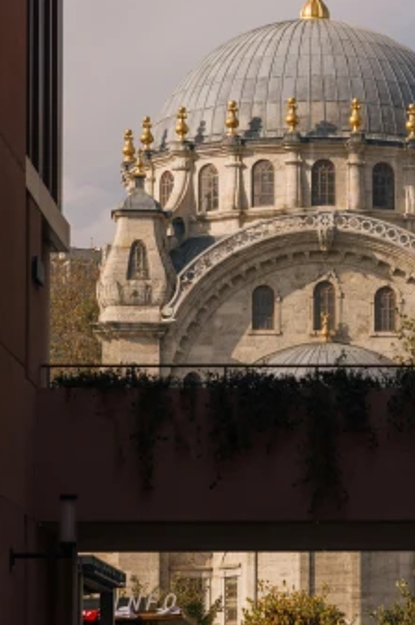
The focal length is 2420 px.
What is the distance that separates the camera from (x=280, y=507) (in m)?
27.2

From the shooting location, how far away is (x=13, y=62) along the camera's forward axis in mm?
26039

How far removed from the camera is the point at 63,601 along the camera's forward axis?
95.5 feet

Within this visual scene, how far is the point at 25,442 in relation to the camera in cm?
2673

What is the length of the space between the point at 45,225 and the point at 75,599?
4617 millimetres

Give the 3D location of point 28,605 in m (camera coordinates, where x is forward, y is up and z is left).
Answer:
(26.49, -3.19, 1.95)

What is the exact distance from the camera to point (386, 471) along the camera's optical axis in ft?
89.3

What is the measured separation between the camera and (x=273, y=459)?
2734 centimetres

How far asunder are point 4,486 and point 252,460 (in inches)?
144

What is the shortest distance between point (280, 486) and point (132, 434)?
5.83 ft

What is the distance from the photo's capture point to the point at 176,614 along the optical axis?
151ft

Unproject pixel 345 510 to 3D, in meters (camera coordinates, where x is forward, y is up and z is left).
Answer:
(27.16, -2.23, -1.55)

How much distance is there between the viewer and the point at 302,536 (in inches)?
1213

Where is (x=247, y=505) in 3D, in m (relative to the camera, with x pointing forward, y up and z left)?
(27.32, -2.17, -0.45)

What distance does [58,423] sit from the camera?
90.9 feet

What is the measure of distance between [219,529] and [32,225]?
15.4 feet

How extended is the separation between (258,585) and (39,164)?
5060cm
